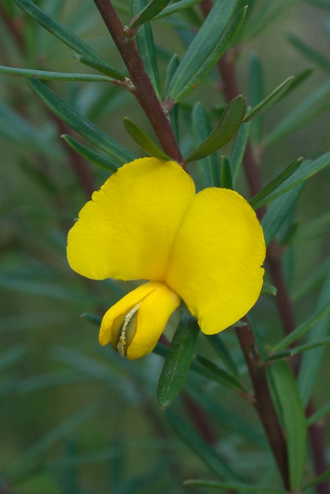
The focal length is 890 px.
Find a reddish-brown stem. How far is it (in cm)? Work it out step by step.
Pixel: (264, 399)
Edges: (245, 319), (288, 488)
Size in the image = sqrt((288 - 245)^2 + (488 - 319)^2) = 174 px
Actual size ≈ 1.6 cm
Depth = focal length * actual size / size in the image = 890 * 1.6 / 174 = 8.2 cm
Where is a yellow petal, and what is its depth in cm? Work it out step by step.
Pixel: (218, 259)
Edges: (213, 333), (221, 189)
Size in the image = sqrt((221 - 213)^2 + (333 - 189)^2) = 144 px
Actual size ≈ 1.2 cm
Depth = focal length * actual size / size in the image = 890 * 1.2 / 144 = 7.4 cm
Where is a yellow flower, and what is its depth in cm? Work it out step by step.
Pixel: (168, 252)
Edges: (79, 218), (260, 287)
Size in the image = sqrt((260 - 79)^2 + (287 - 218)^2) = 194 px
Actual size ≈ 1.6 cm
Depth = focal length * actual size / size in the image = 890 * 1.6 / 194 = 7.3 cm
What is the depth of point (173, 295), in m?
0.076
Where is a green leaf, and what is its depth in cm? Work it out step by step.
Pixel: (291, 421)
Edges: (281, 360), (299, 488)
Size in the image = sqrt((299 - 281)^2 + (488 - 360)^2) = 129 px
Actual size ≈ 1.2 cm
Depth = focal length * actual size / size in the image = 890 * 1.2 / 129 = 8.3 cm
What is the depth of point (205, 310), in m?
0.072
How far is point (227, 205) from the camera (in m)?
0.071
